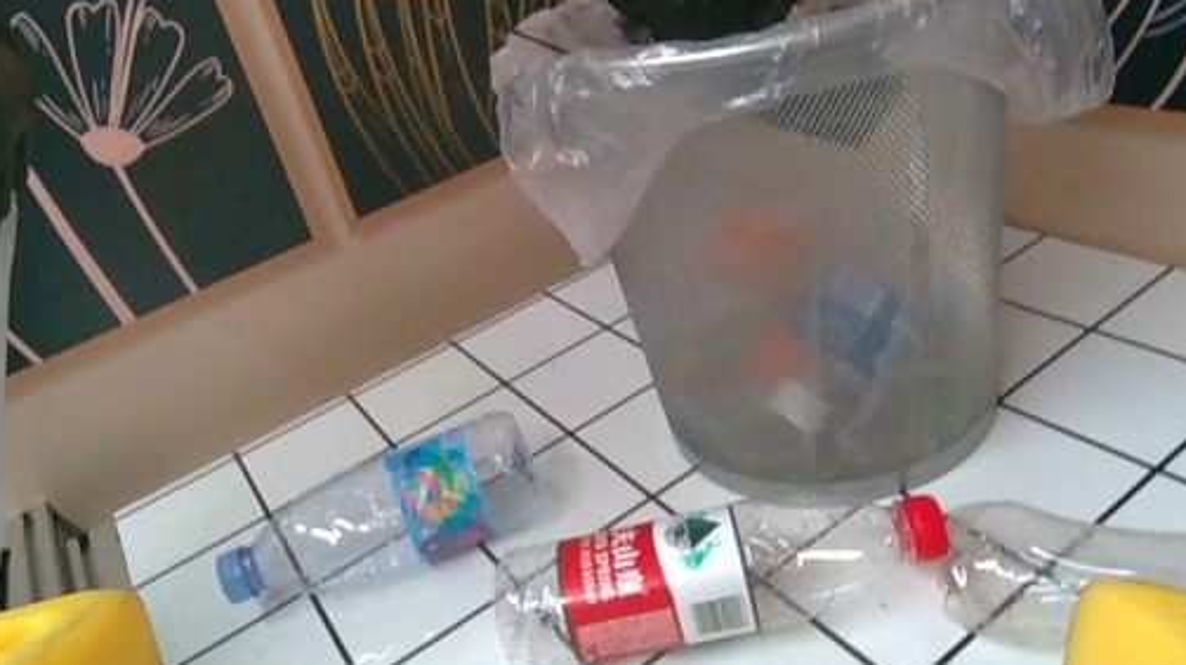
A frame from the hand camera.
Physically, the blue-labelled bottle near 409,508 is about 19.6 cm in length.
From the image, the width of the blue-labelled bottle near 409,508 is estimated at 7.0 cm.
